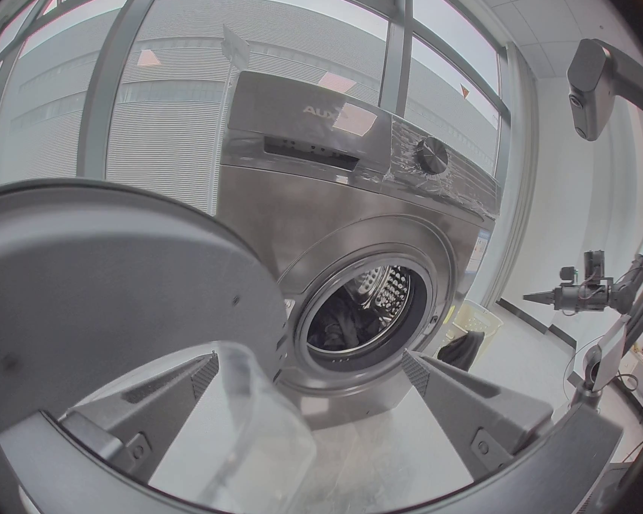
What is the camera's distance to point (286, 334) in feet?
0.860

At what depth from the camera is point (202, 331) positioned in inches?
4.05

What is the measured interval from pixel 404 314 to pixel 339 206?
1.237 feet

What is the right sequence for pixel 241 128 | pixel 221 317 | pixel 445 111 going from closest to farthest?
1. pixel 221 317
2. pixel 241 128
3. pixel 445 111

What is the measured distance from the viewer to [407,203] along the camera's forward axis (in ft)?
0.954

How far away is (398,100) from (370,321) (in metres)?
1.076

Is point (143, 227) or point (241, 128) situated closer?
point (143, 227)

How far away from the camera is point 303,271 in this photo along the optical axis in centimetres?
28.9

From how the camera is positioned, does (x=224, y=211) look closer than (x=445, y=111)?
Yes

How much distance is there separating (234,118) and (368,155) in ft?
0.553

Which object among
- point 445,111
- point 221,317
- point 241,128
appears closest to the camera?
point 221,317

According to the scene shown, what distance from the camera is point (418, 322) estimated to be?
1.437ft

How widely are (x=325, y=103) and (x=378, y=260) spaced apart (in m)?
0.242

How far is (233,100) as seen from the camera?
168 millimetres

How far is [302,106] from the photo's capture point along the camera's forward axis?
0.635 feet

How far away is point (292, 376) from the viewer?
374 millimetres

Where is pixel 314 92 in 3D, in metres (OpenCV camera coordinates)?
(-0.005, -0.199, 0.194)

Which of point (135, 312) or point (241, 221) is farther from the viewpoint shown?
point (241, 221)

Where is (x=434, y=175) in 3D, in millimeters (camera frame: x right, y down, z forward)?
(184, -130, 280)

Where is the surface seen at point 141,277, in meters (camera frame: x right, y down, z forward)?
(-0.070, 0.008, 0.058)

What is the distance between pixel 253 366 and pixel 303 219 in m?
0.183

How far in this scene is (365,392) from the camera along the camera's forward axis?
47.8cm

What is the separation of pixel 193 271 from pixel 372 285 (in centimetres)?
71.2
